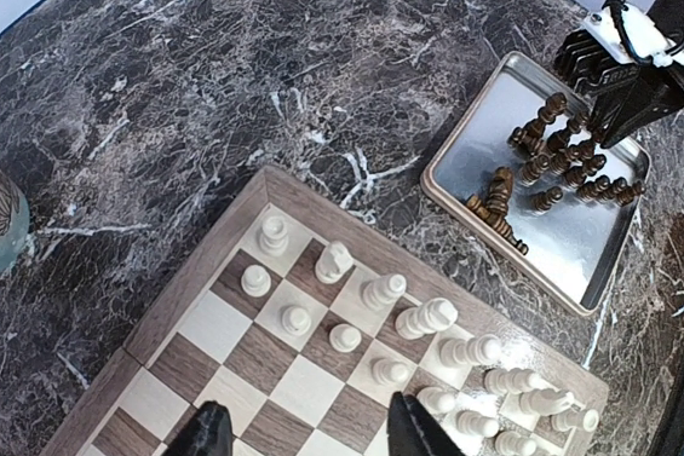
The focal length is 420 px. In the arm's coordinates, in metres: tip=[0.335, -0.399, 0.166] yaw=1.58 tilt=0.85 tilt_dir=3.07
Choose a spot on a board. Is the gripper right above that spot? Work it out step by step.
Board: at (306, 404)
Where the gripper would land: (287, 394)
Error right in the image ≈ 0.010 m
Error up in the image ≈ -0.006 m
Image right, in the arm's axes = (cos(yaw), sin(yaw)) = (cos(1.58), sin(1.58)) = (-0.009, 1.000)
Image up, in the arm's axes = (-sin(yaw), cos(yaw)) = (-1.000, -0.009)
Move = error right × image right + error up × image up = 0.010 × (-0.009, 1.000) + (-0.006) × (-1.000, -0.009) = (0.006, 0.010) m
Target = tip + move = (0.335, -0.399) + (0.006, 0.010) = (0.341, -0.389) m
Distance to move = √(0.006² + 0.010²) = 0.012 m
Lined up (within 0.02 m)? 0.012 < 0.02, so yes
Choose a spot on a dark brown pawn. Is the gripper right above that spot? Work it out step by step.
Dark brown pawn: at (544, 201)
Where the gripper would land: (287, 394)
Error right in the image ≈ 0.192 m
Error up in the image ≈ 0.120 m
Image right, in the arm's axes = (cos(yaw), sin(yaw)) = (cos(1.58), sin(1.58)) = (-0.009, 1.000)
Image up, in the arm's axes = (-sin(yaw), cos(yaw)) = (-1.000, -0.009)
Move = error right × image right + error up × image up = 0.192 × (-0.009, 1.000) + 0.120 × (-1.000, -0.009) = (-0.122, 0.191) m
Target = tip + move = (0.335, -0.399) + (-0.122, 0.191) = (0.213, -0.208) m
Distance to move = √((-0.122)² + 0.191²) = 0.227 m
Lined up (within 0.02 m)? 0.227 ≥ 0.02, so no
